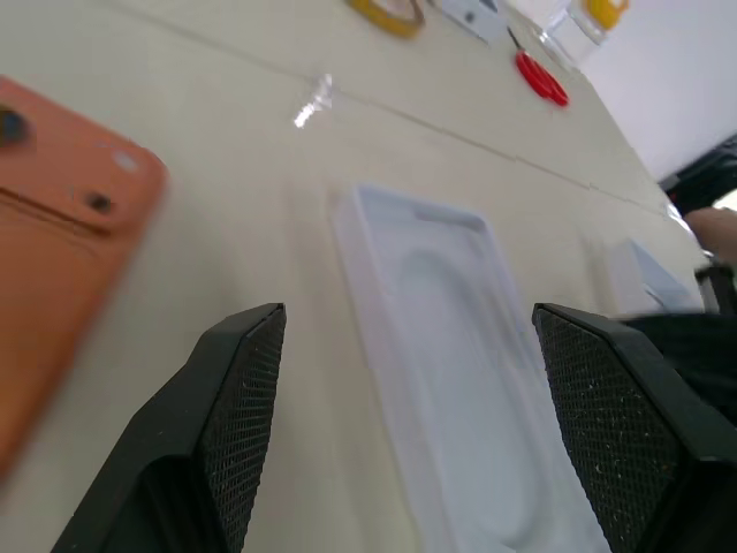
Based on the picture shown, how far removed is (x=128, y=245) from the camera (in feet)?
0.467

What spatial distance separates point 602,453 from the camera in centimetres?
7.5

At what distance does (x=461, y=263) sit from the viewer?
0.845 ft

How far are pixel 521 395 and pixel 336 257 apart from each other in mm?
119

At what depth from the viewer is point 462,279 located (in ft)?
0.825

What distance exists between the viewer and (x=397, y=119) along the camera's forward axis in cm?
31.5

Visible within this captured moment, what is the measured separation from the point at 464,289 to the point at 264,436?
0.589 feet

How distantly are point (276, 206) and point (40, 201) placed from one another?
9.3cm

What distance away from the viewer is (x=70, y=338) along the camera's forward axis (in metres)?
0.118

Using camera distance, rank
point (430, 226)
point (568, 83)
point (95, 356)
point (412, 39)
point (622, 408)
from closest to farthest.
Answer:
1. point (622, 408)
2. point (95, 356)
3. point (430, 226)
4. point (412, 39)
5. point (568, 83)

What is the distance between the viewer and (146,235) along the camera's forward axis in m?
0.160

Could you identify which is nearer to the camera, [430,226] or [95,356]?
[95,356]

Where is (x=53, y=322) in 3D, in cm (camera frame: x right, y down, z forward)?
(-8.2, 1.1, 11.7)

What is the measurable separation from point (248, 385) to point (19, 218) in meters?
0.099

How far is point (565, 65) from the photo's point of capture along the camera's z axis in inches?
28.41

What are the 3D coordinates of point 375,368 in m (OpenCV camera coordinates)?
(0.003, 0.037, 0.188)

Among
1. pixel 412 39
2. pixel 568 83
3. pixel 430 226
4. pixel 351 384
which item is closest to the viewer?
pixel 351 384

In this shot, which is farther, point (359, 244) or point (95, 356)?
point (359, 244)

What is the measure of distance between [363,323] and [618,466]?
5.21 inches

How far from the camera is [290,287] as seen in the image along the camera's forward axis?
187 mm

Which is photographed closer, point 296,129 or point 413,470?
point 413,470

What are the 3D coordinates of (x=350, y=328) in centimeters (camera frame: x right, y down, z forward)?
(-0.8, 2.1, 19.3)

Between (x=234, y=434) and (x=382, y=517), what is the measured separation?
11.2 cm
